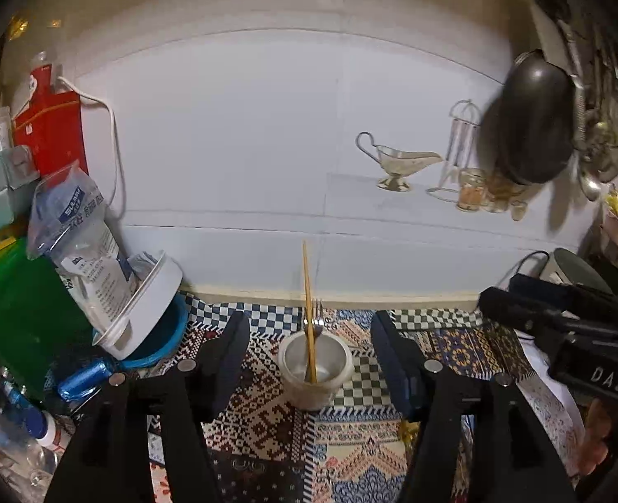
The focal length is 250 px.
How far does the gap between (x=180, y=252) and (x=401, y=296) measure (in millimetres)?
422

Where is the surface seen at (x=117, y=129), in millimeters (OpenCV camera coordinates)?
(-297, -190, 274)

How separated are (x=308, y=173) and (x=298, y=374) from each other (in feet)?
0.90

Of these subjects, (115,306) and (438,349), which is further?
(438,349)

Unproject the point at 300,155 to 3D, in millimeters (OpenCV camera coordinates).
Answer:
(-12, -128, 321)

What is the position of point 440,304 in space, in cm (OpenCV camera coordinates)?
(27.4, 10.9, 46.9)

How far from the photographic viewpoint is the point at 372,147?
0.31m

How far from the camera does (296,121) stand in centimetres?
29.5

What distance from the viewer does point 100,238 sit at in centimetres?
28.1

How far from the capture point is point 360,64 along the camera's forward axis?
24.9 centimetres

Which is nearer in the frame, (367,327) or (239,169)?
(239,169)

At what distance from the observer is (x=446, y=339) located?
1.401 feet

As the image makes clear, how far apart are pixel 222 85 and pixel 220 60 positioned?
0.04 m

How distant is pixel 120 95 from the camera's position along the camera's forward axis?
245 millimetres

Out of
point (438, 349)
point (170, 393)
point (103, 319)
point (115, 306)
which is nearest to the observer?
point (170, 393)

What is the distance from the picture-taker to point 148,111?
268mm

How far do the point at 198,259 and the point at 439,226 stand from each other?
1.370 feet

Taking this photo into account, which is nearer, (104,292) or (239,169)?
(104,292)

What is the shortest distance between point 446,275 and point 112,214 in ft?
2.12

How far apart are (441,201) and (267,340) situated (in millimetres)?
370

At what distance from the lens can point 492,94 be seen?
9.84 inches

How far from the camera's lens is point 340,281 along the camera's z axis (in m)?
0.45

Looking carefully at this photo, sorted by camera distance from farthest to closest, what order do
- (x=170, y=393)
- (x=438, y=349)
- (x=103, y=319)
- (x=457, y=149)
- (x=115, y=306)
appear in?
(x=438, y=349) → (x=457, y=149) → (x=115, y=306) → (x=103, y=319) → (x=170, y=393)
